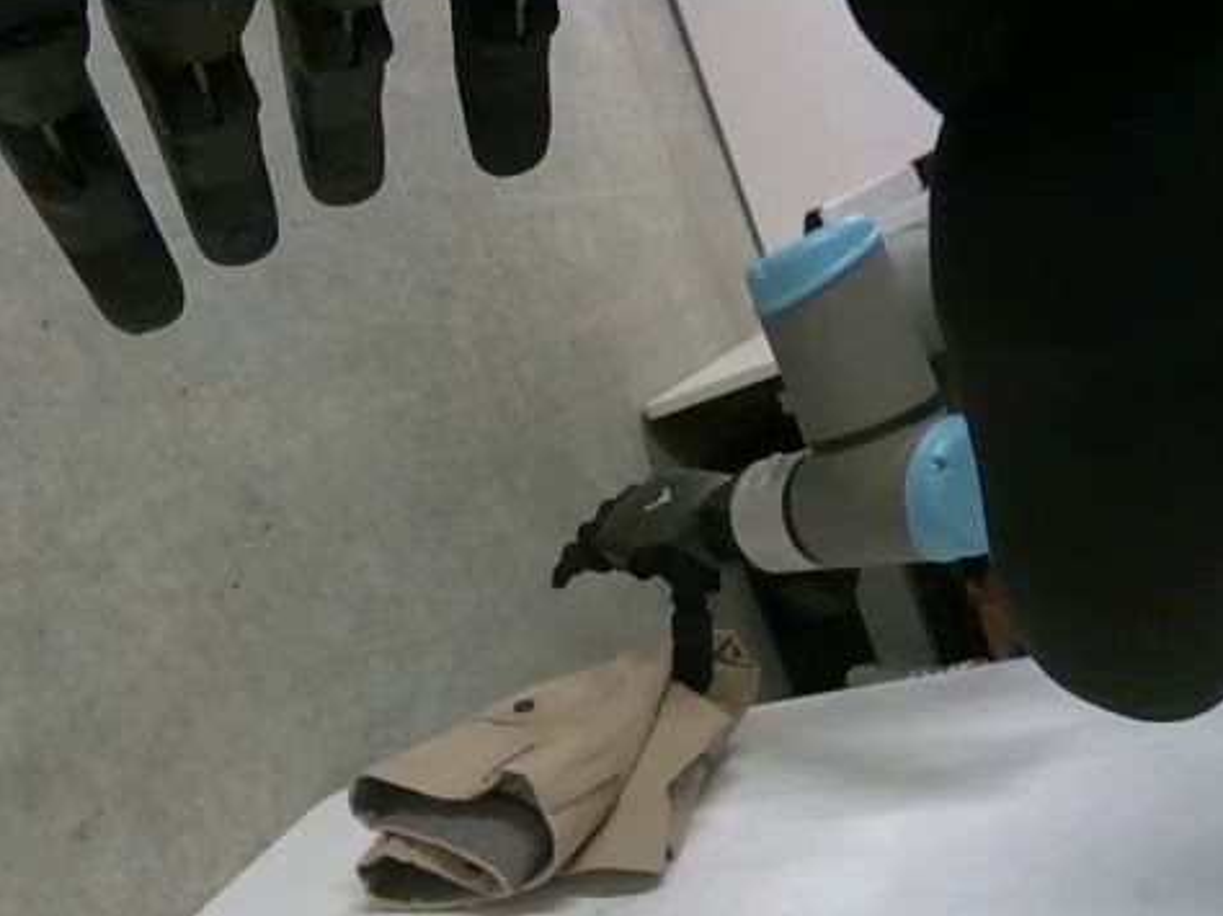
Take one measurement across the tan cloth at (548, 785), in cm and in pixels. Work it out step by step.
True size ≈ 22.0 cm
Edges: (369, 827), (722, 746)
Size in the image = sqrt((722 - 369)^2 + (827 - 746)^2) = 362 px
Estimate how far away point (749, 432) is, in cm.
206.0
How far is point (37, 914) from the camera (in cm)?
68.5
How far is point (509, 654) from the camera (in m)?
1.237
